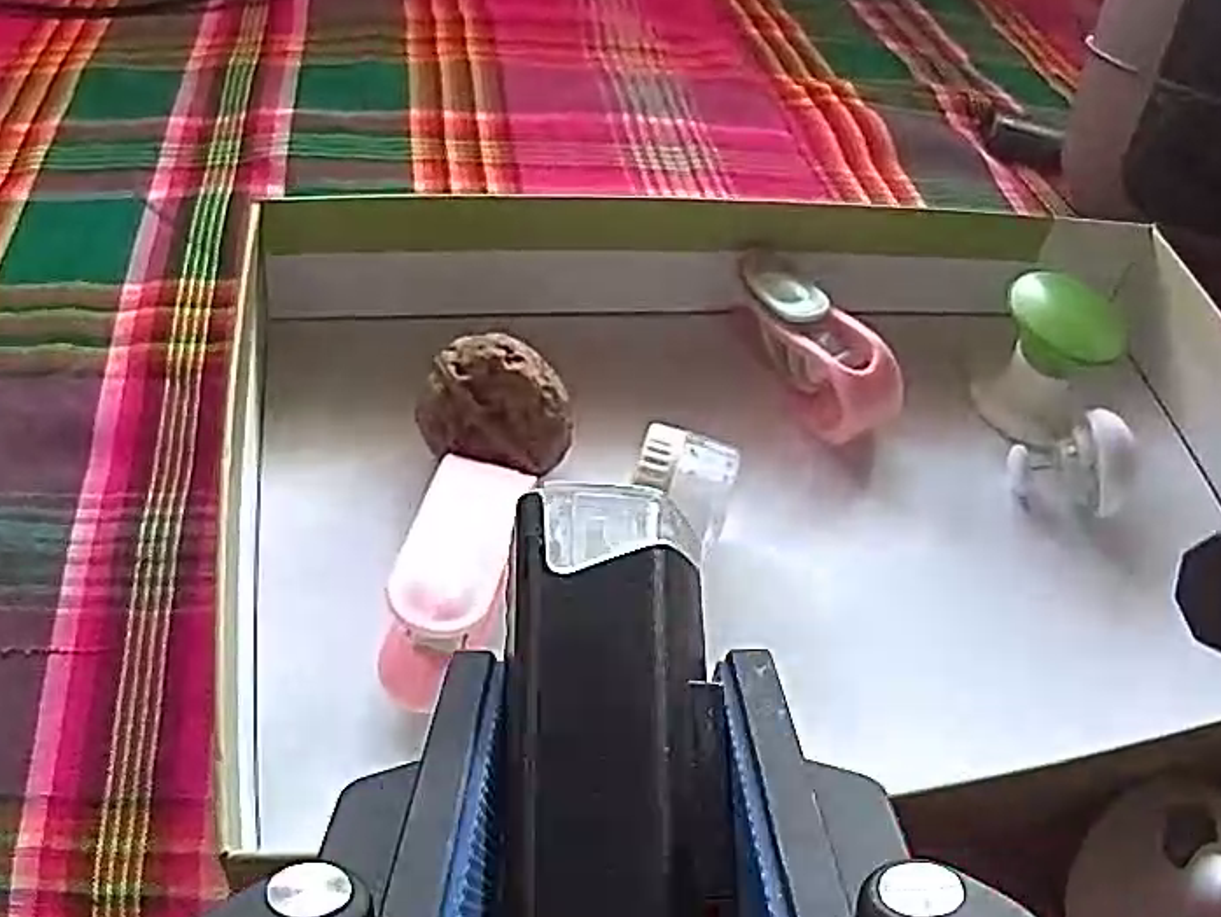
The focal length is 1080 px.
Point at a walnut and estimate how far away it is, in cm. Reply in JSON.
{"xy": [495, 401], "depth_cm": 20.8}
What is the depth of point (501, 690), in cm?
11.0
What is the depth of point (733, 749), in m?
0.10
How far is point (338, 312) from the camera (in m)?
0.25
